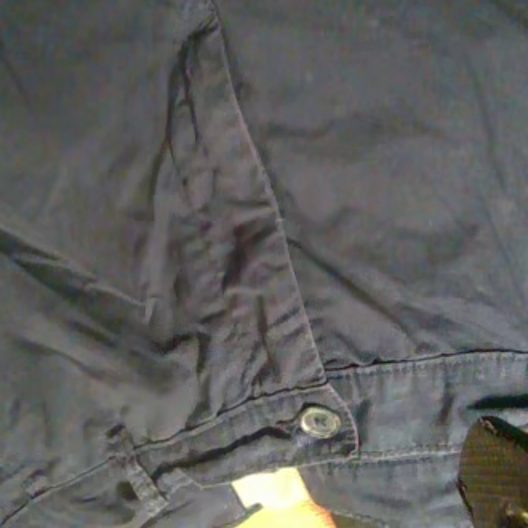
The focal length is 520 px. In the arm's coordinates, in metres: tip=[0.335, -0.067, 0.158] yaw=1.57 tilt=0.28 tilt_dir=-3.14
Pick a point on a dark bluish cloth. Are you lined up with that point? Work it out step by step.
Dark bluish cloth: at (93, 228)
Where the gripper would land: (221, 271)
Gap right in the image ≈ -0.063 m
Gap up in the image ≈ 0.021 m
Image right, in the arm's axes = (cos(yaw), sin(yaw)) = (cos(1.57), sin(1.57)) = (0.001, 1.000)
Image up, in the arm's axes = (-sin(yaw), cos(yaw)) = (-1.000, 0.001)
Move = gap right × image right + gap up × image up = -0.063 × (0.001, 1.000) + 0.021 × (-1.000, 0.001) = (-0.021, -0.063) m
Goal = tip + move = (0.335, -0.067) + (-0.021, -0.063) = (0.314, -0.130) m
Length of the move = √((-0.021)² + (-0.063)²) = 0.066 m
Lined up (within 0.02 m)? 0.066 ≥ 0.02, so no
